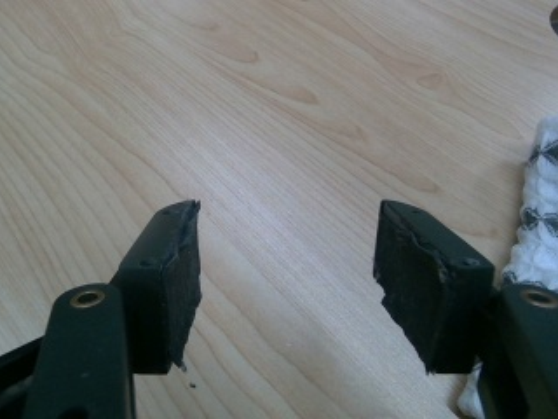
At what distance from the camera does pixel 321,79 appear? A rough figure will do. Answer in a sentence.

The camera is separated from pixel 321,79 by 0.23 metres.

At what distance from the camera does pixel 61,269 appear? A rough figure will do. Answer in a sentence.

The camera is separated from pixel 61,269 by 0.18 metres.

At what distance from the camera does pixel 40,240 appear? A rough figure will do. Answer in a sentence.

The camera is separated from pixel 40,240 by 0.19 metres.

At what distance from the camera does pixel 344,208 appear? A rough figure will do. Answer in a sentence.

The camera is separated from pixel 344,208 by 0.19 metres.

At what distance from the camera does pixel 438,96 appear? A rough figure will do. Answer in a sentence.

The camera is separated from pixel 438,96 by 0.22 metres.

